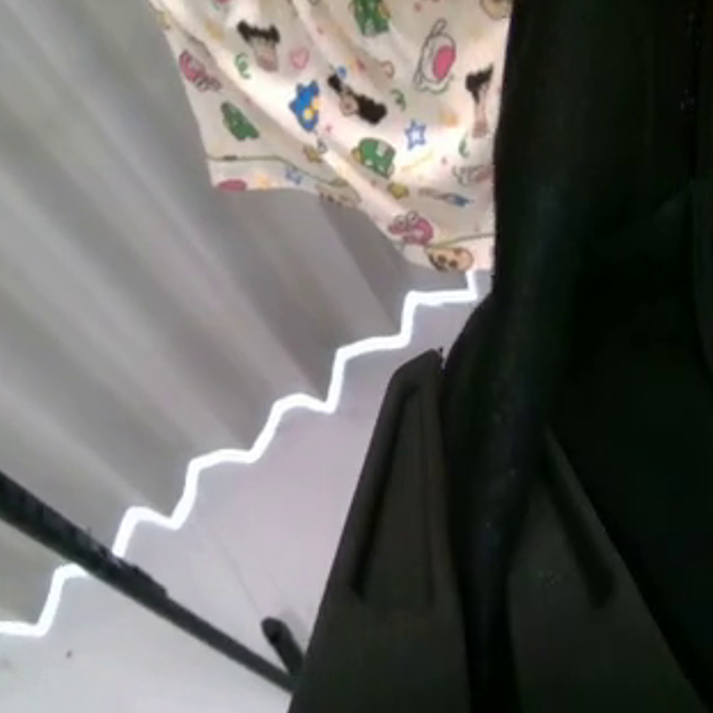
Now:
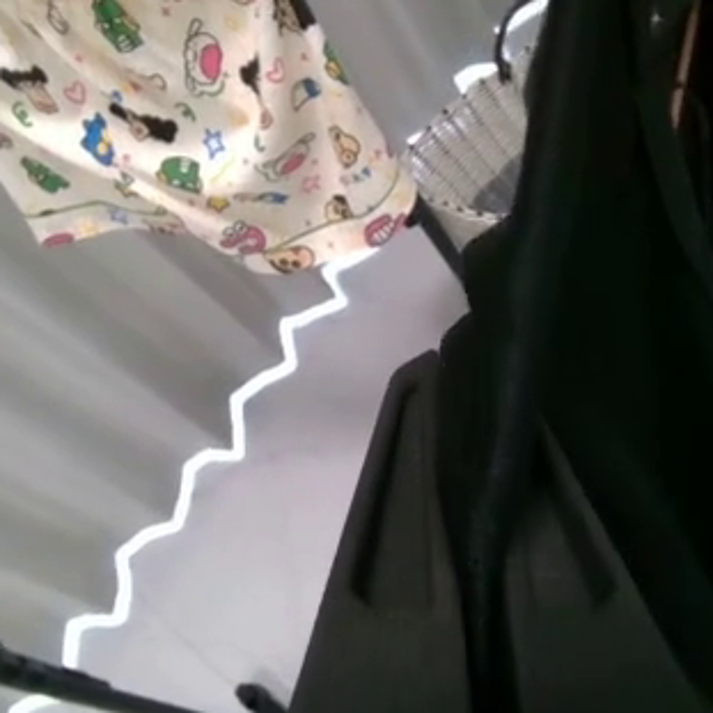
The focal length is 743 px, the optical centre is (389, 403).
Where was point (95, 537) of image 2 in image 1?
[176, 444]
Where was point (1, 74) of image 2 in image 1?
[239, 26]
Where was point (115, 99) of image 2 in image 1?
[339, 74]
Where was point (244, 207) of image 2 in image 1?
[422, 200]
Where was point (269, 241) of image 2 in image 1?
[435, 237]
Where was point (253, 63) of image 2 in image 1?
[483, 73]
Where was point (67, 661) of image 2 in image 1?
[118, 547]
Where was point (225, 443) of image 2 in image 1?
[320, 393]
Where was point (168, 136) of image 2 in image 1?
[374, 118]
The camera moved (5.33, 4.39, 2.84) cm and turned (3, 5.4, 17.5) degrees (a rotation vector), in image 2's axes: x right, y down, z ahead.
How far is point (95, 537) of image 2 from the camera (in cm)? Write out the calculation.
Same point in image 1: (176, 444)
Lens distortion: small
Without the rotation = (176, 444) rotated by (-3, -5.4, -17.5) degrees = (127, 560)
Disparity in x = 127 - 95 = 32 px
Pixels from centre = 127 - 389 = -262 px
Depth = (focal length * move right - pixels from centre * move ahead) / disparity = (743 * 5.33 - (-262) * 2.84) / 32 = (3960.19 - (-744.08)) / 32 = 4704.27 / 32 = 147.0 cm
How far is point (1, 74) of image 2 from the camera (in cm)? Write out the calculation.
Same point in image 1: (239, 26)
Lens distortion: too large to triangulate
Depth ≈ 67.7 cm
